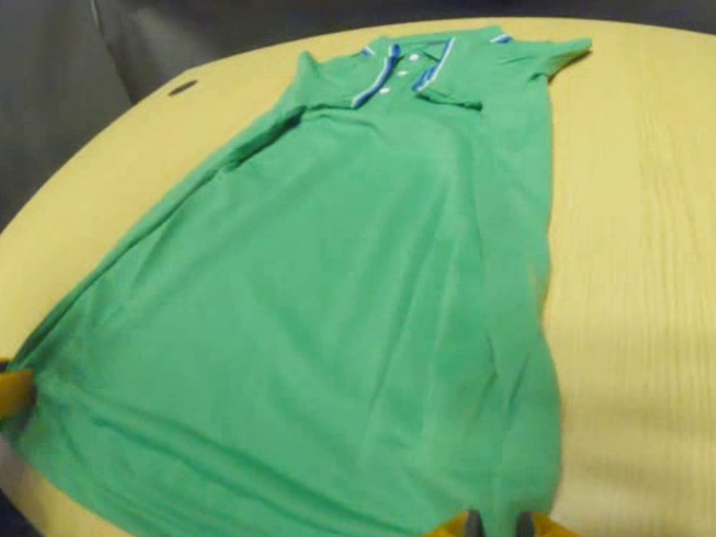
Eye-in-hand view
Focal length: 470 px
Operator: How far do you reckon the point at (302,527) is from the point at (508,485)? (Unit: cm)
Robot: 7.5 cm.
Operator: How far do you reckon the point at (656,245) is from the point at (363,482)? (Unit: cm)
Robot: 17.0 cm.
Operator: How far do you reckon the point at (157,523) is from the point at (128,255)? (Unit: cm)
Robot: 19.4 cm.
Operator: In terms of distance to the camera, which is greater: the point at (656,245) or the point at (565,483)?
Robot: The point at (656,245).
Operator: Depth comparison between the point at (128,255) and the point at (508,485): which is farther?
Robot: The point at (128,255).
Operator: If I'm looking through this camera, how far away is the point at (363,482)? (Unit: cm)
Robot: 14.4 cm.
